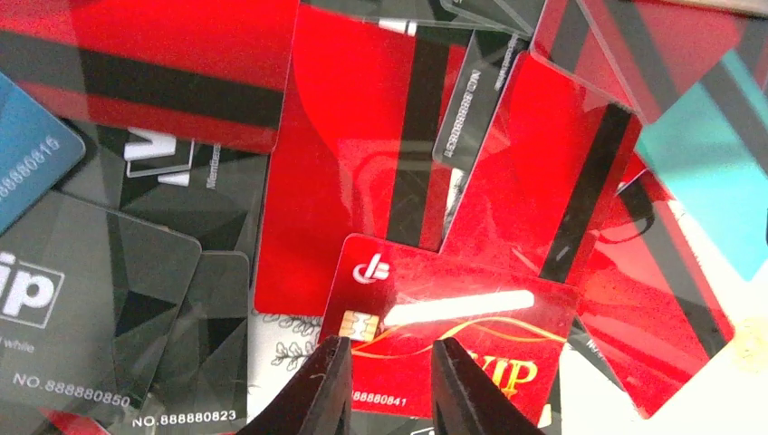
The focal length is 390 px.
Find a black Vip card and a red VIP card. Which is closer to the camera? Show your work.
Black Vip card: at (97, 267), depth: about 10.0 cm
Red VIP card: at (411, 298), depth: about 12.2 cm
Compare the depths: 10.0 < 12.2
Closer: black Vip card
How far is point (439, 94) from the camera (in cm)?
11.7
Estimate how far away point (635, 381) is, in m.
0.150
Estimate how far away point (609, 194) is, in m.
0.136
